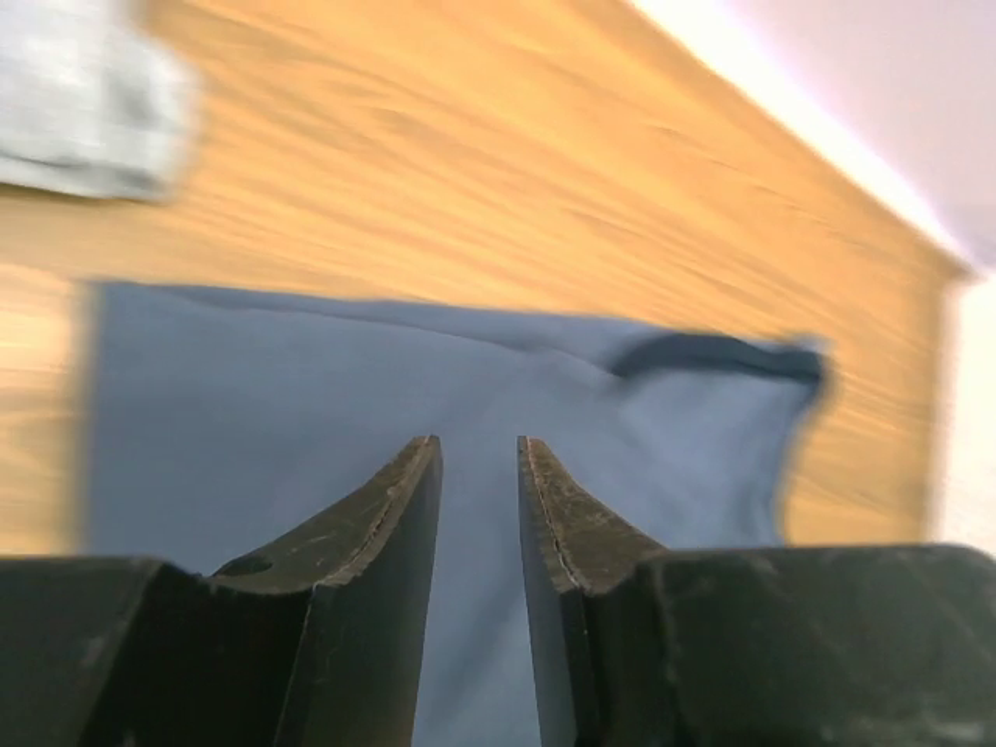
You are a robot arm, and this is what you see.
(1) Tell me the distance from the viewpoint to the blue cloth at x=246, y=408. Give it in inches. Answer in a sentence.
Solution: From the viewpoint of this photo, the blue cloth at x=246, y=408 is 9.8 inches away.
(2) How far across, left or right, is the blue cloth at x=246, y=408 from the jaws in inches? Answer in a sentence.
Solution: Laterally, the blue cloth at x=246, y=408 lies away from the gripper tips by 3.9 inches to the left.
